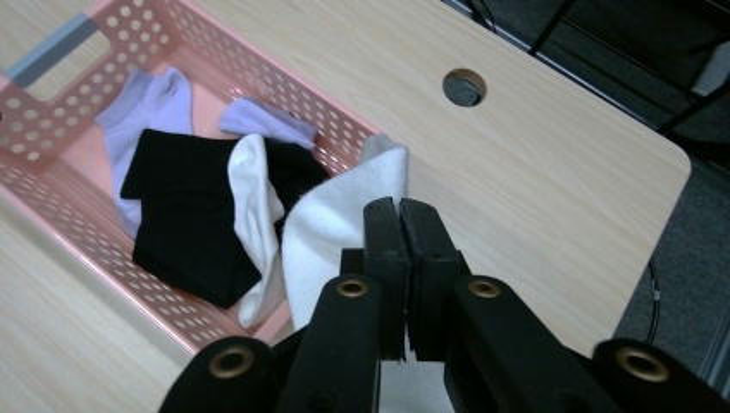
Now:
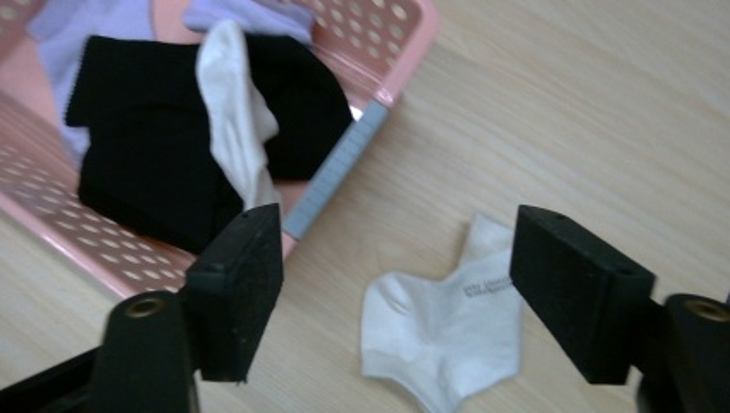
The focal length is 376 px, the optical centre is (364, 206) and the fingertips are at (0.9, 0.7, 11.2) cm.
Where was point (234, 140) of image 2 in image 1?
[255, 226]
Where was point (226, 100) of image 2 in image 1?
[249, 194]
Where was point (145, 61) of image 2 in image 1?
[186, 152]
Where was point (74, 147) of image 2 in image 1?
[126, 215]
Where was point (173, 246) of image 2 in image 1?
[198, 298]
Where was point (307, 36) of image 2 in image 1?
[310, 145]
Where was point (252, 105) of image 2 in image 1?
[268, 201]
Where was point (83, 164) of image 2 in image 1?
[138, 232]
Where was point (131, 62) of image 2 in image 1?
[174, 152]
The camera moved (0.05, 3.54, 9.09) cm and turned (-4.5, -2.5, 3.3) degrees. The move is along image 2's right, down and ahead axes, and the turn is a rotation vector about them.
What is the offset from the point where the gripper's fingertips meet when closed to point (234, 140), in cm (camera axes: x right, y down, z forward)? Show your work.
Match in image 1: (255, 226)
Lens distortion: small
Corrected for the turn = (255, 226) rotated by (4.5, 2.5, -3.3) degrees = (273, 202)
Disparity in y = 202 - 140 = 62 px
Pixels from centre = 202 - 206 = -4 px
Depth = (focal length * move down - pixels from centre * move ahead) / disparity = (376 * 3.54 - (-4) * 9.09) / 62 = (1331.04 - (-36.36)) / 62 = 1367.4 / 62 = 22.1 cm
Right of the camera = (x - centre x) * depth / focal length = (234 - 364) * 22.1 / 376 = -7.6 cm
Down from the camera = (y - centre y) * depth / focal length = (140 - 206) * 22.1 / 376 = -3.9 cm
From the fingertips = (right, down, depth) - fingertips = (-7.6, -3.9, 22.1) - (0.9, 0.7, 11.2) = (-8.5, -4.6, 10.9) cm
Would closing now pinch that exact spot? no
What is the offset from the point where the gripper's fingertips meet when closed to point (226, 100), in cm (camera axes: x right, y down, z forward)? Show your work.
Match in image 1: (249, 194)
Lens distortion: small
Corrected for the turn = (249, 194) rotated by (4.5, 2.5, -3.3) degrees = (265, 171)
Disparity in y = 171 - 100 = 71 px
Pixels from centre = 171 - 206 = -35 px
Depth = (focal length * move down - pixels from centre * move ahead) / disparity = (376 * 3.54 - (-35) * 9.09) / 71 = (1331.04 - (-318.15)) / 71 = 1649.19 / 71 = 23.2 cm
Right of the camera = (x - centre x) * depth / focal length = (226 - 364) * 23.2 / 376 = -8.5 cm
Down from the camera = (y - centre y) * depth / focal length = (100 - 206) * 23.2 / 376 = -6.5 cm
From the fingertips = (right, down, depth) - fingertips = (-8.5, -6.5, 23.2) - (0.9, 0.7, 11.2) = (-9.4, -7.2, 12.0) cm
Would closing now pinch that exact spot? no
